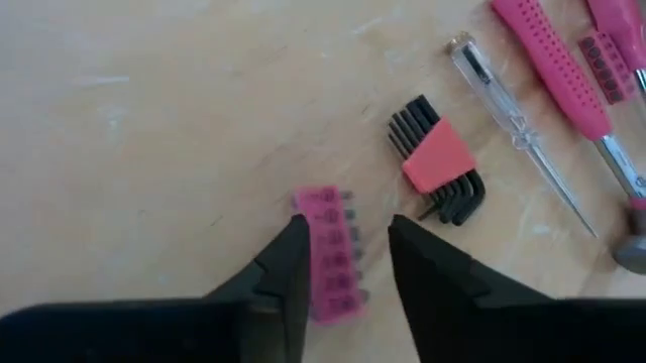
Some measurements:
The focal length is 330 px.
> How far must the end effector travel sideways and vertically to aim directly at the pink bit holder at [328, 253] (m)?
0.008m to the left; 0.011m down.
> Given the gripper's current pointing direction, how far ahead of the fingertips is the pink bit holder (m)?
About 0.006m.
